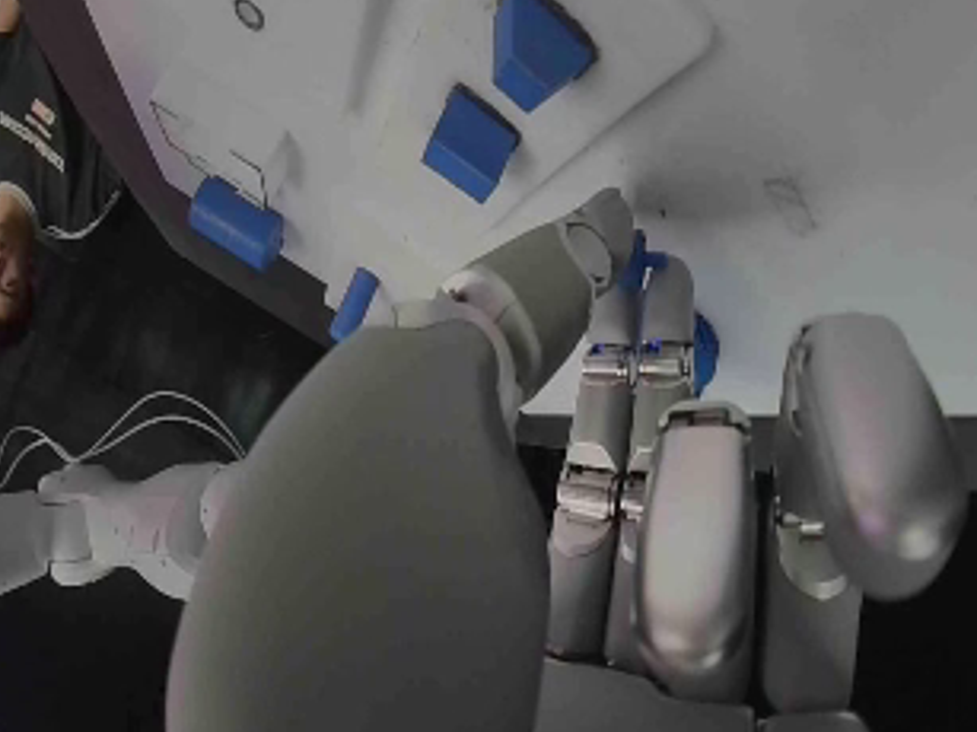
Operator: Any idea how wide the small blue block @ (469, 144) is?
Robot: About 0.021 m
